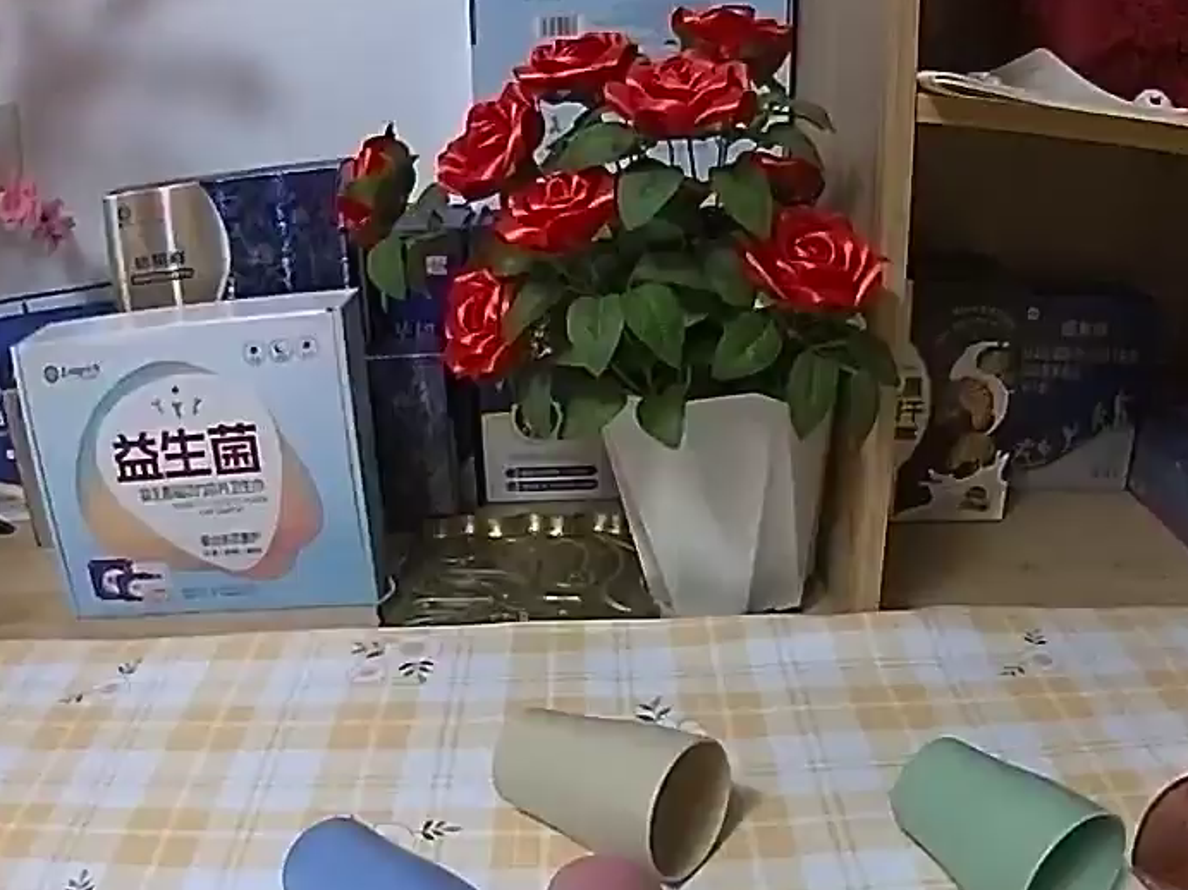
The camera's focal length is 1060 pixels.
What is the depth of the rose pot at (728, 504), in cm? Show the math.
Actual size ≈ 13.1 cm
Opposite edges: (628, 515), (818, 496)
Size in pixels = √((818 - 628)² + (515 - 496)²) = 191 px
Depth = focal length · actual size / size in pixels = 1060 · 13.1 / 191 = 72.7 cm
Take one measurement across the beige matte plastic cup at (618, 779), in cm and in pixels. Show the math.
Actual size ≈ 12.0 cm
Opposite edges: (504, 731), (724, 825)
Size in pixels = √((724 - 504)² + (825 - 731)²) = 239 px
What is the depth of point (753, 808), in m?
0.55
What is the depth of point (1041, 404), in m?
0.96
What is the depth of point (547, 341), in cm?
60.7
